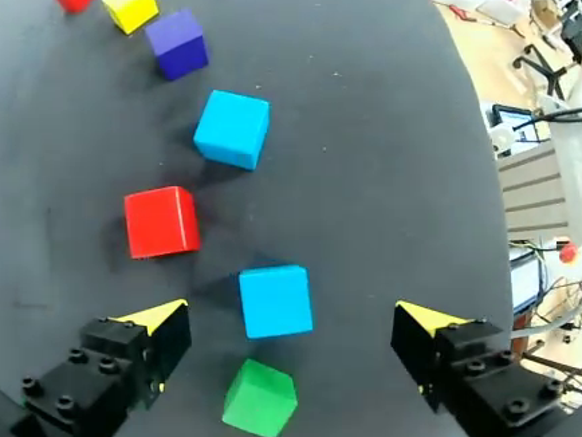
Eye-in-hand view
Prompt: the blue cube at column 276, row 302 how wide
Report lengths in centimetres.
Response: 3.2

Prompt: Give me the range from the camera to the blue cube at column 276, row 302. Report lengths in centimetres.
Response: 12.2

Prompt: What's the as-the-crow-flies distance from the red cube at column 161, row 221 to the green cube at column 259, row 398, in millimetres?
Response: 98

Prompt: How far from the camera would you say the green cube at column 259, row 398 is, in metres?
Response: 0.113

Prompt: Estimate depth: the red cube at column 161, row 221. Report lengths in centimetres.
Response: 12.1

